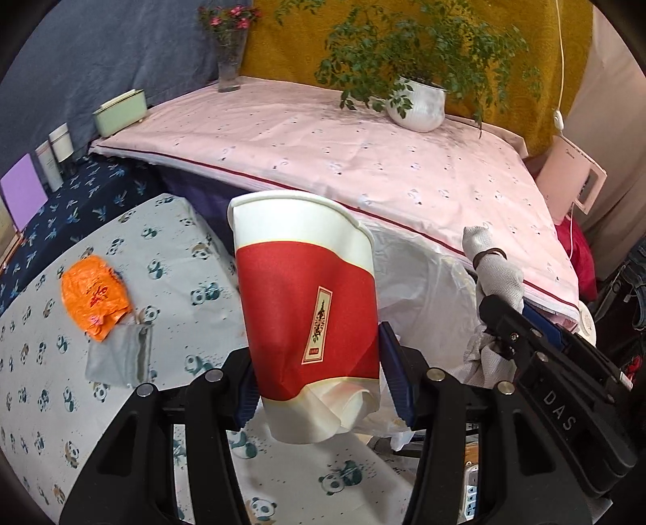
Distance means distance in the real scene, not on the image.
| measured distance the point at <261, 304> to the point at <516, 288> | 6 inches |
| measured distance the grey flat pouch at <121, 358> to the point at <268, 472> | 7 inches |
| measured distance the point at <186, 114> to the point at <237, 447> | 32 inches |
